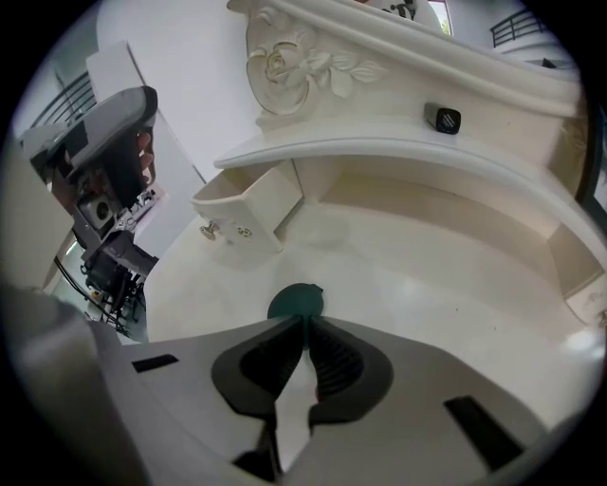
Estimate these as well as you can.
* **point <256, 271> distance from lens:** 15.4cm
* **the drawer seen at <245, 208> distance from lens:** 11.2cm
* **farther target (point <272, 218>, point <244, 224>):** point <272, 218>
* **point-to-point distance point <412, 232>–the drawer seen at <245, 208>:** 16.2cm
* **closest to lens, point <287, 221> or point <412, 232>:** point <412, 232>
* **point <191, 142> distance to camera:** 54.1cm
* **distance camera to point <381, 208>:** 16.0cm
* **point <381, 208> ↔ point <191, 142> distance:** 93.3cm
